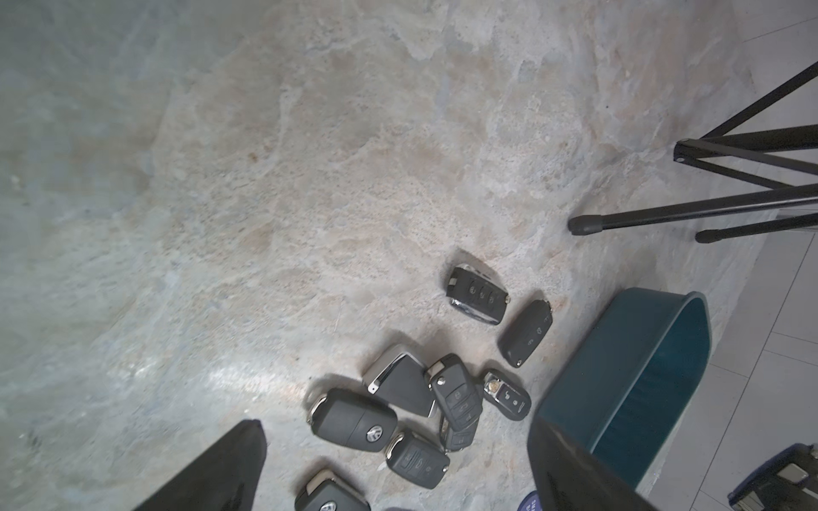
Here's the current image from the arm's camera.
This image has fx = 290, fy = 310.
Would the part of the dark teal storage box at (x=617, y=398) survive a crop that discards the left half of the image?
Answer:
yes
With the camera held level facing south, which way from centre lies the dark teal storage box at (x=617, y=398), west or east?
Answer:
west
